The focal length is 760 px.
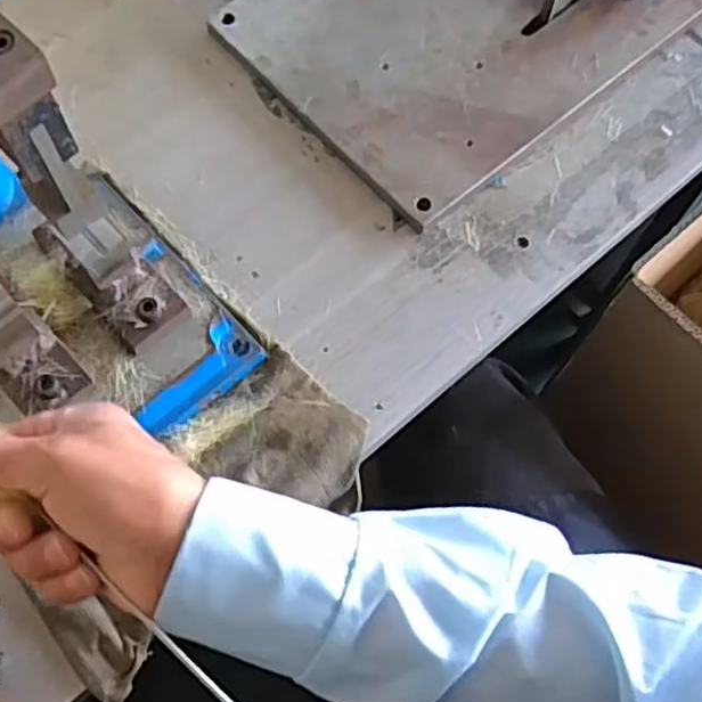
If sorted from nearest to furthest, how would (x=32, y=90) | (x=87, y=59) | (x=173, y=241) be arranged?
(x=32, y=90)
(x=173, y=241)
(x=87, y=59)

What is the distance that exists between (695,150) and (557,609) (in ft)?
1.15

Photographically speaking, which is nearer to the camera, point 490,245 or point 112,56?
point 490,245

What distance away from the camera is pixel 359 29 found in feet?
1.81

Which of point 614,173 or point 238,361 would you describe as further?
point 614,173

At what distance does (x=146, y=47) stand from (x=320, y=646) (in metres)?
0.45

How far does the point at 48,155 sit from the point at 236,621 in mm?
211

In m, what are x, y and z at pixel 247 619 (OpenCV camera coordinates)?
(-0.042, 0.109, 0.297)

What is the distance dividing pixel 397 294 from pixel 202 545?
0.774 ft

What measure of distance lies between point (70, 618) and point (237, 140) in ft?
1.07

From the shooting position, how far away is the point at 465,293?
18.87 inches

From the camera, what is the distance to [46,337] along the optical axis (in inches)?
16.00

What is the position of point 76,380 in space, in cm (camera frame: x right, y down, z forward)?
(-14.7, 1.6, 39.9)

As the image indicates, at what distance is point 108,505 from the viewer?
29.3 centimetres

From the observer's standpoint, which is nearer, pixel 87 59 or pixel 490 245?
pixel 490 245

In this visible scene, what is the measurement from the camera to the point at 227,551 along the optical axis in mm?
292

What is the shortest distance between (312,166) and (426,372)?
16.3cm

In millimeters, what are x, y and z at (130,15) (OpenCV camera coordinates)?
(-161, -242, 570)

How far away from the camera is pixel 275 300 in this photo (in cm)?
47.6

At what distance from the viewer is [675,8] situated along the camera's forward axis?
56.0cm

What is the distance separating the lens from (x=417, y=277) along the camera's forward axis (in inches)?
19.04

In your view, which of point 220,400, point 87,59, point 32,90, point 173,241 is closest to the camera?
point 32,90

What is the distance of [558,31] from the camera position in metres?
0.56
